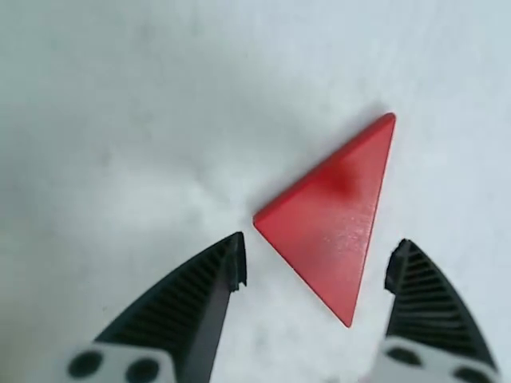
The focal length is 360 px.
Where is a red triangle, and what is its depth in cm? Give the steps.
Location: (316, 223)
Edges: (274, 199), (373, 220)
Size in pixels = sqrt((373 - 274)^2 + (220 - 199)^2) = 101 px
Real size ≈ 4.3 cm
Distance from the camera = focal length * real size / size in pixels = 360 * 4.3 / 101 = 15.3 cm
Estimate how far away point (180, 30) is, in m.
0.131
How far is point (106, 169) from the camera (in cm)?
14.8
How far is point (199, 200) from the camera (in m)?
0.152
